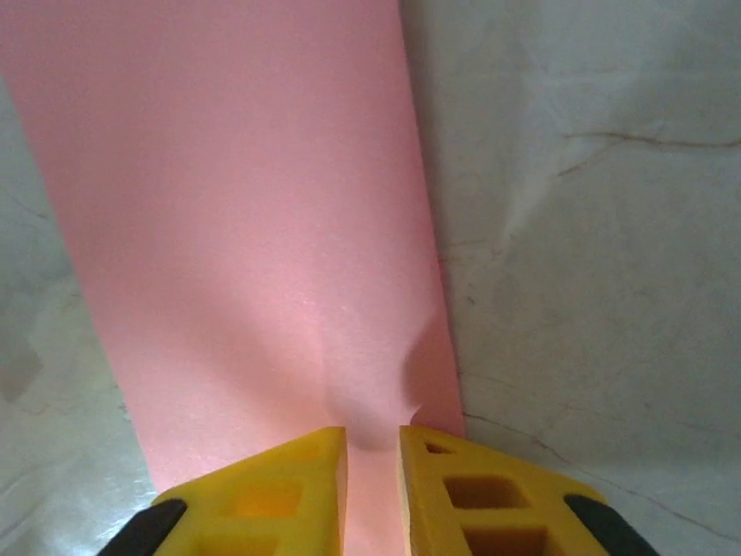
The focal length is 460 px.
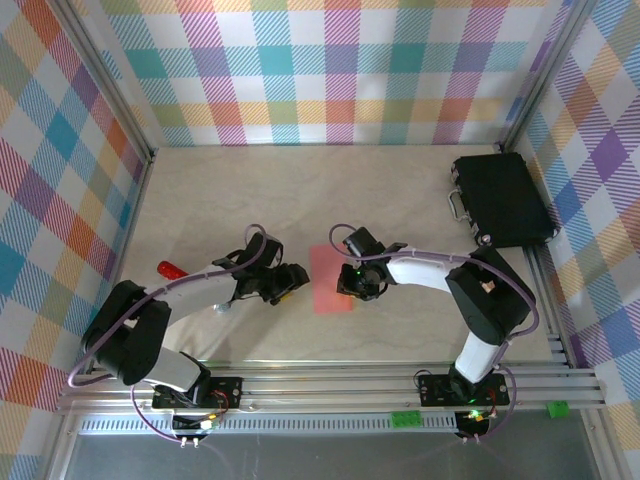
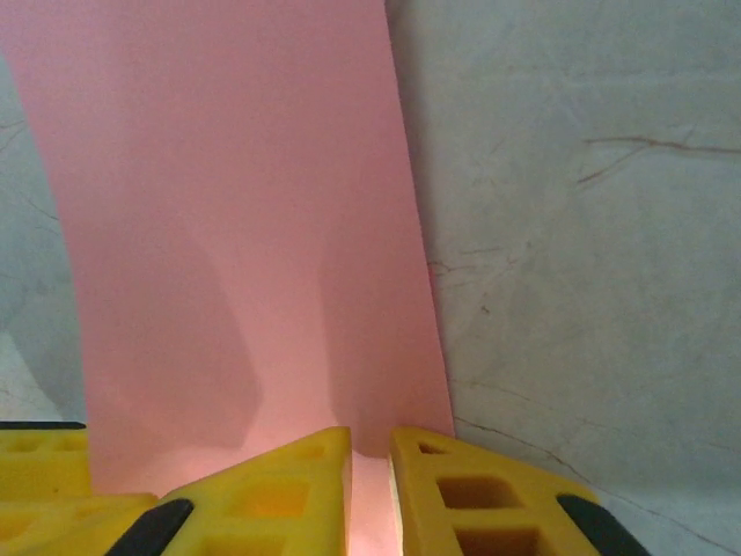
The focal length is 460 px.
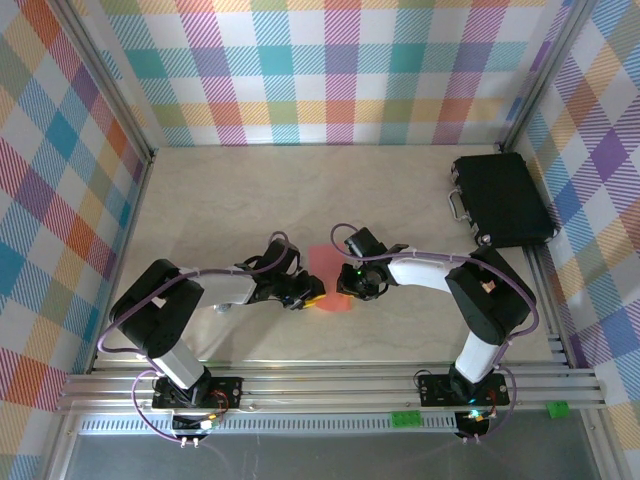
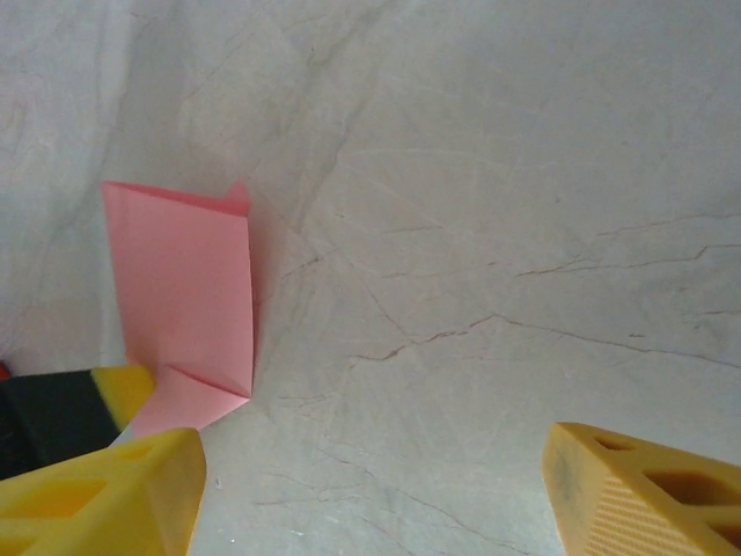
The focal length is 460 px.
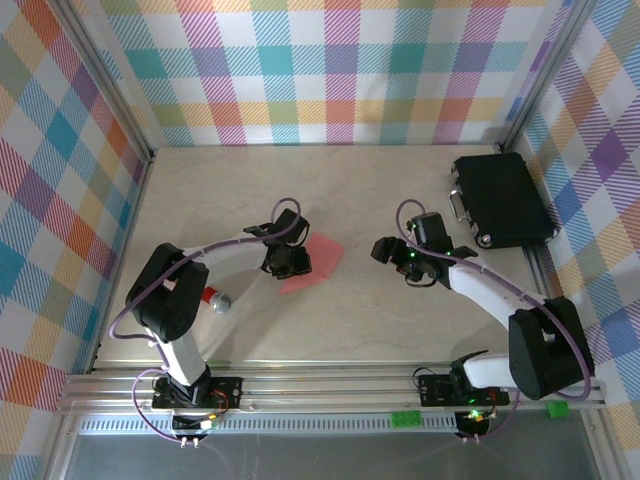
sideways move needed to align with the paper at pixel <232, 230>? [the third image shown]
2.8 cm to the left

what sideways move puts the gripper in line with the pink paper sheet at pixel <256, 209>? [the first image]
2.2 cm to the left

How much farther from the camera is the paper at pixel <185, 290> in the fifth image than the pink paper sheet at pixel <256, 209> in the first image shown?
15.2 cm

